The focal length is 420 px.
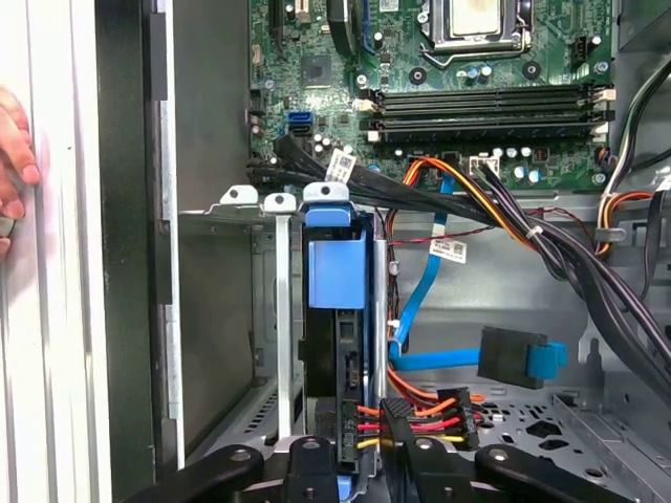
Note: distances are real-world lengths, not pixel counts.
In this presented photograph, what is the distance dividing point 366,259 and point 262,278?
0.564ft

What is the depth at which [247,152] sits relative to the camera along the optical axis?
29.3cm

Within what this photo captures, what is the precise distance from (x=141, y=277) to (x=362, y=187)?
126mm

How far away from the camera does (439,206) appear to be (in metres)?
0.237

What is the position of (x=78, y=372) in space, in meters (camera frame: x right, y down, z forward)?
(-0.221, 0.100, 0.356)

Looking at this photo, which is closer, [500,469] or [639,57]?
[500,469]

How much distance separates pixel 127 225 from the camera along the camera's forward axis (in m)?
0.152

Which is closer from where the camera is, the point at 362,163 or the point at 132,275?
the point at 132,275

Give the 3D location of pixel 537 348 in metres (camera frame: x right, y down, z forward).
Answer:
(0.079, 0.035, 0.160)

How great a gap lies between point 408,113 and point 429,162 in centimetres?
4.7

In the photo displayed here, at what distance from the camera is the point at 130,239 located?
152 millimetres

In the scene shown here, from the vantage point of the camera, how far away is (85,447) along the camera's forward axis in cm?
35.7

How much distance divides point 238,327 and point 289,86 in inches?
6.90

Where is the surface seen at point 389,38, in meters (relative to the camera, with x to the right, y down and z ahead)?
(0.039, -0.154, 0.289)

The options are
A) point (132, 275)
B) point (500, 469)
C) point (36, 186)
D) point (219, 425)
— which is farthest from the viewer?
point (36, 186)

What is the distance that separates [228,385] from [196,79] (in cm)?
17.5

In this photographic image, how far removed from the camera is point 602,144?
0.273 m

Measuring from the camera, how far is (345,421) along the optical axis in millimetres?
156

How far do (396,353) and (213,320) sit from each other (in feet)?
0.349

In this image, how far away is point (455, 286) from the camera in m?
0.309

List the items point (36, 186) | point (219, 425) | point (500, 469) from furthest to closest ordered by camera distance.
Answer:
point (36, 186)
point (219, 425)
point (500, 469)

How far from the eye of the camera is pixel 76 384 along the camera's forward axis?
35.7 centimetres
